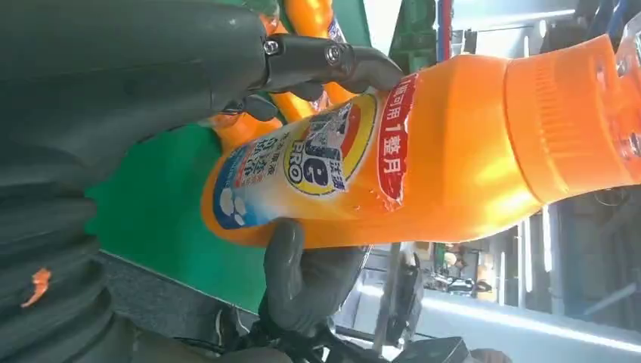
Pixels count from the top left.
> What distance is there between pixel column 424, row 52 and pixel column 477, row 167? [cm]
285.0
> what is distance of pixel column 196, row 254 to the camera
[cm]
36.8
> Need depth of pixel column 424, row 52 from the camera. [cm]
268.6
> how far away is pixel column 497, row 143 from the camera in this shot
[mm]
158
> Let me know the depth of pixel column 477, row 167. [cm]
16.0
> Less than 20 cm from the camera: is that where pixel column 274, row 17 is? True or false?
false
